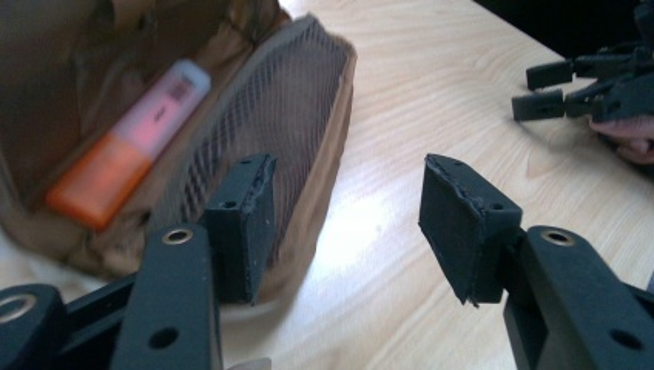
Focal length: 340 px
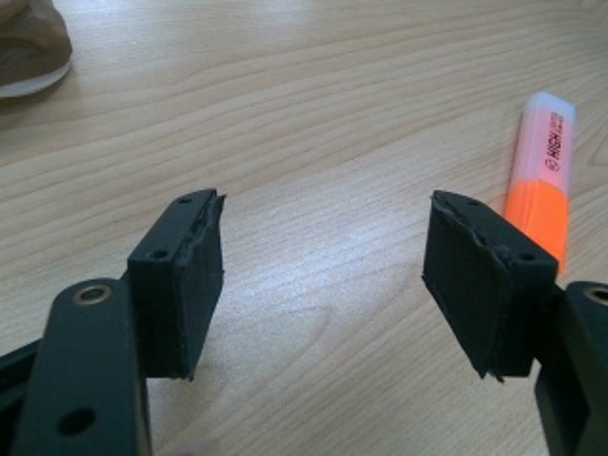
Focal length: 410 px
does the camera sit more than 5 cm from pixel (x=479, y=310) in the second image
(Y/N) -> Y.
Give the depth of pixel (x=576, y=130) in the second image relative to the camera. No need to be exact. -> Pixel (x=576, y=130) in the second image has a depth from the camera of 24 cm.
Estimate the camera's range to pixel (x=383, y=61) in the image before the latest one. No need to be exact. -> The camera is separated from pixel (x=383, y=61) in the image before the latest one by 33 cm.
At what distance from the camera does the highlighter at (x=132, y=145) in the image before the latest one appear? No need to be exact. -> The picture puts the highlighter at (x=132, y=145) in the image before the latest one at a depth of 17 cm.
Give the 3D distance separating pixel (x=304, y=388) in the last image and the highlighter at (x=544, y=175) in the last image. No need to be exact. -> The distance of pixel (x=304, y=388) in the last image from the highlighter at (x=544, y=175) in the last image is about 14 cm.
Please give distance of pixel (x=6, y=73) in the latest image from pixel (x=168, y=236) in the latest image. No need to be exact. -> In the real scene, pixel (x=6, y=73) in the latest image and pixel (x=168, y=236) in the latest image are separated by 11 cm, point to point.
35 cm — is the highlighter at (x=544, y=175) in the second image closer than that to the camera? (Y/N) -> Y.
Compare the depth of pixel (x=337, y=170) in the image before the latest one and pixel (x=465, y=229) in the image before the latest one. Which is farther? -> Of pixel (x=337, y=170) in the image before the latest one and pixel (x=465, y=229) in the image before the latest one, the more distant from the viewpoint is pixel (x=337, y=170) in the image before the latest one.
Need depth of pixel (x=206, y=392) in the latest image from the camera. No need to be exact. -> The distance from the camera to pixel (x=206, y=392) in the latest image comes out to 12 cm.
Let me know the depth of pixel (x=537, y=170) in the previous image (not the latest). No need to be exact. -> Along the camera's viewing axis, pixel (x=537, y=170) in the previous image (not the latest) is 28 cm out.
